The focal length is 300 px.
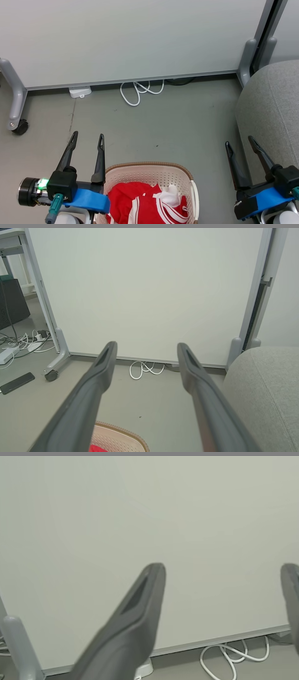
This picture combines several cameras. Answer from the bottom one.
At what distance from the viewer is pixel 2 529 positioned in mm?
723

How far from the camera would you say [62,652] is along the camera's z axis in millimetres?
850

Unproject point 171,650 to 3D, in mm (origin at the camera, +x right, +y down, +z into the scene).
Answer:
(60, 222, 836)

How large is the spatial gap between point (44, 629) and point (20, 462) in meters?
0.389

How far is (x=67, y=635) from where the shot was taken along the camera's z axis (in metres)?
0.828

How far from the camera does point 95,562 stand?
74.1 centimetres

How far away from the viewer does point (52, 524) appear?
2.332ft

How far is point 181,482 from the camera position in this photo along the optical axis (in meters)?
0.652

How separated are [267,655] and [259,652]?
28 mm

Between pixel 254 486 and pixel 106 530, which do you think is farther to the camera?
pixel 106 530

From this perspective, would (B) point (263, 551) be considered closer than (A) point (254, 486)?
No

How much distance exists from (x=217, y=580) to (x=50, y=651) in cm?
45.4

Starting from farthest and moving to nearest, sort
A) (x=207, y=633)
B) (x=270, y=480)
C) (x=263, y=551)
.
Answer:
(x=207, y=633)
(x=263, y=551)
(x=270, y=480)

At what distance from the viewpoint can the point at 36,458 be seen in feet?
2.156

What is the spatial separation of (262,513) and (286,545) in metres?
0.109

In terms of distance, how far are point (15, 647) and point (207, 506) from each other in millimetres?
568

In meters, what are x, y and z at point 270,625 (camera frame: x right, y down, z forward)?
(0.330, 0.162, 0.792)

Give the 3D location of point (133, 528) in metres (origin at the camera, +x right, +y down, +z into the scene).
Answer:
(-0.031, -0.088, 0.702)

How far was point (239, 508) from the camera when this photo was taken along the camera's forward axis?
2.182ft

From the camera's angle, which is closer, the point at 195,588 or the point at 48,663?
the point at 195,588

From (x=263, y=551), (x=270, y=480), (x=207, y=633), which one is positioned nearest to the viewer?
(x=270, y=480)

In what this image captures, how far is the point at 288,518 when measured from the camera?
66.6cm

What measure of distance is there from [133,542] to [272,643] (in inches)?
19.68
